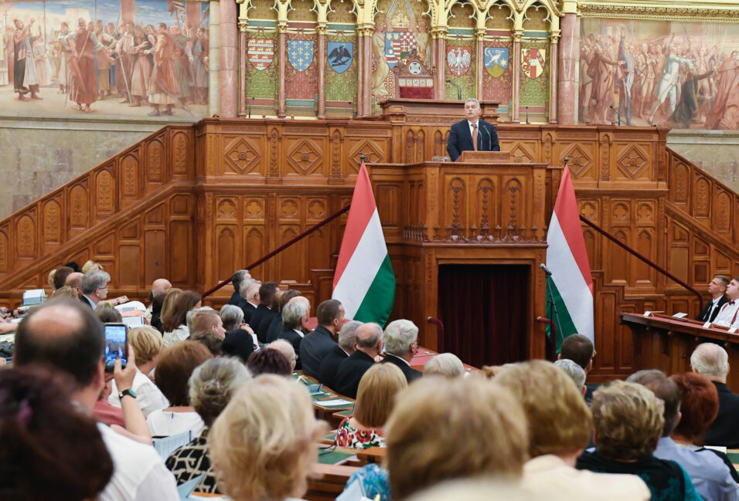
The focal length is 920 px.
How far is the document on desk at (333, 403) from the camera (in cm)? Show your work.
Edge pixels: (314, 404), (354, 402)
Actual size ~ 28.0 cm
Apparent size = sqrt((354 - 314)**2 + (404 - 402)**2) = 40 px
Distance = focal length * actual size / apparent size = 920 * 28.0 / 40 = 644.0 cm
